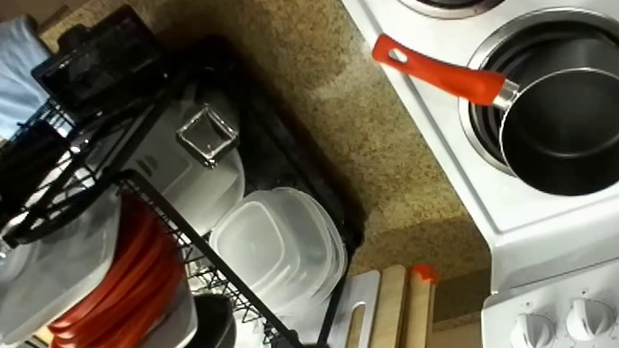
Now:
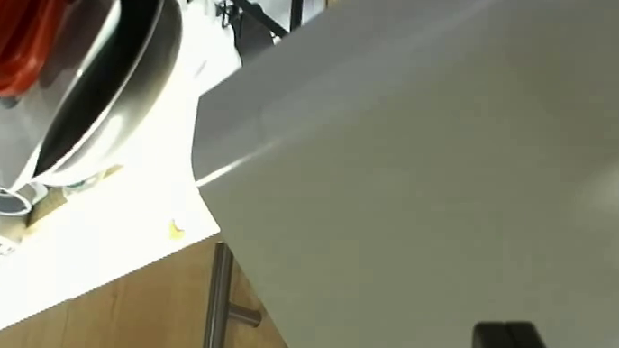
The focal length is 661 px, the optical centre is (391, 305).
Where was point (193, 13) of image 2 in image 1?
[244, 331]
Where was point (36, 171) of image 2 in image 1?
out of view
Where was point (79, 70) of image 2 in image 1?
out of view
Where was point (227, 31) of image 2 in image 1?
[267, 347]
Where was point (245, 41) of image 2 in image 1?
out of view
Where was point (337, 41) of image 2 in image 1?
out of view
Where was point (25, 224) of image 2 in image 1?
out of view
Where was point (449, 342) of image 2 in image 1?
out of view
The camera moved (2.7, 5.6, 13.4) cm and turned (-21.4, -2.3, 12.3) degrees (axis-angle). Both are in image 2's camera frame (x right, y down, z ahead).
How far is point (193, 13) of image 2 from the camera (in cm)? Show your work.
Same point in image 1: (244, 331)
Lens distortion: small
With the camera's turn undone = (244, 331) rotated by (21.4, 2.3, -12.3) degrees = (247, 109)
Shift in y = 109 - 13 = 96 px
Pixels from centre = 109 - 305 = -196 px
Depth = (focal length * move down - pixels from centre * move ahead) / shift = (661 * 5.6 - (-196) * 13.4) / 96 = (3701.6 - (-2626.4)) / 96 = 6328 / 96 = 65.9 cm
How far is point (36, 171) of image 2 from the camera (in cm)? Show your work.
Same point in image 1: out of view, so can't triangulate
Estimated depth ~ 59.2 cm
